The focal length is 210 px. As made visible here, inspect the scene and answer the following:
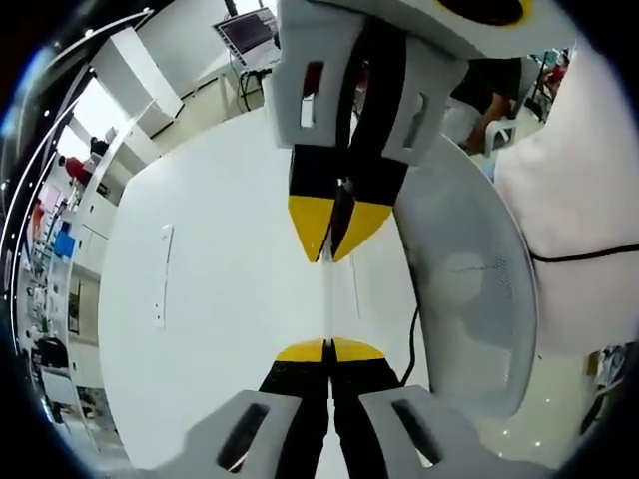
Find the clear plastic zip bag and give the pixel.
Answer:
(326, 299)

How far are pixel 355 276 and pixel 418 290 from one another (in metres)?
0.120

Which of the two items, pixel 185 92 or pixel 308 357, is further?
pixel 185 92

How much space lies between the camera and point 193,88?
9.965 feet

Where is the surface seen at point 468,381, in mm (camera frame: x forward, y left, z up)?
(211, -221, -218)

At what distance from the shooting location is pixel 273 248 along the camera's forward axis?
40.7cm

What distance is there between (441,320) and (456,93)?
101.9 cm

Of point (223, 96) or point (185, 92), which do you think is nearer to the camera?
point (223, 96)

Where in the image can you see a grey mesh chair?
[469,279]

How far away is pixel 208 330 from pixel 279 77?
17.92 inches

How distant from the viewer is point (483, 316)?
0.226 m

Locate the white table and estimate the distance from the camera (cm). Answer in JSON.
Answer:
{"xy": [220, 259], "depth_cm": 42.3}

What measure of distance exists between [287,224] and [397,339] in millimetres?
301

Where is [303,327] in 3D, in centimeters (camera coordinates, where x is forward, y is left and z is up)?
(33.8, 3.7, -15.1)

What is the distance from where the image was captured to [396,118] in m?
0.075

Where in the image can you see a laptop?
[249, 32]

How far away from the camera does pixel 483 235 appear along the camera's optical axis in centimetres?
23.5

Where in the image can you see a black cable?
(411,339)

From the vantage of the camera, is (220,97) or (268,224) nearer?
(268,224)

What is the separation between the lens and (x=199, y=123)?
2328 millimetres

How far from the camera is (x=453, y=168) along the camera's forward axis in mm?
264

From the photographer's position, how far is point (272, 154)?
520 mm
